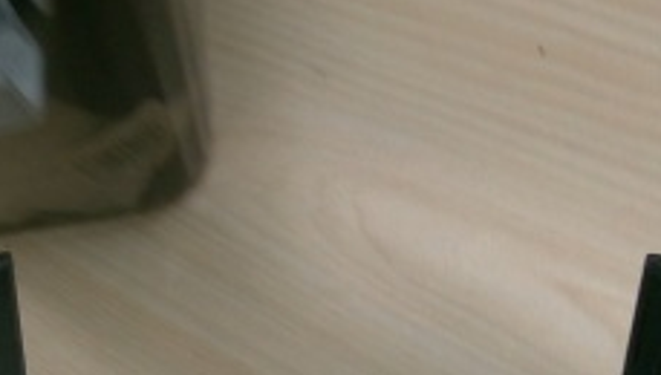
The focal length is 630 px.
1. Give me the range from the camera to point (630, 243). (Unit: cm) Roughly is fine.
Around 21cm.
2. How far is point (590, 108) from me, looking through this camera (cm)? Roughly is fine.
Approximately 23cm.
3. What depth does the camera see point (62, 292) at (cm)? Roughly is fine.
Point (62, 292) sits about 20cm away.
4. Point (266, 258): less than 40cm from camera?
Yes.
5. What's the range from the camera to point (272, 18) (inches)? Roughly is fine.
About 10in from the camera.
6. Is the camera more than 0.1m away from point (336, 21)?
Yes.
